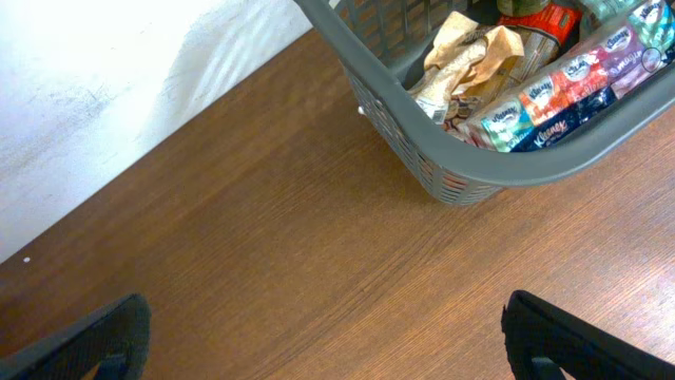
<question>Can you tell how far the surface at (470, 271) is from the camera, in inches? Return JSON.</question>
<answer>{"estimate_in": 17.0}</answer>
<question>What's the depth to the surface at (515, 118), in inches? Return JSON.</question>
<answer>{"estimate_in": 14.0}</answer>
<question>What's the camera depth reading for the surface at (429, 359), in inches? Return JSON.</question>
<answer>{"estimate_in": 16.2}</answer>
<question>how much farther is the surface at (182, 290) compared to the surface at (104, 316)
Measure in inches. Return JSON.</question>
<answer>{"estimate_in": 16.7}</answer>
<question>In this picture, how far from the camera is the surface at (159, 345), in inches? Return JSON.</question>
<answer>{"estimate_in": 19.0}</answer>
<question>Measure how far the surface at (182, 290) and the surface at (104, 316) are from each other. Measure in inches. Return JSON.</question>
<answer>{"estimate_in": 18.6}</answer>
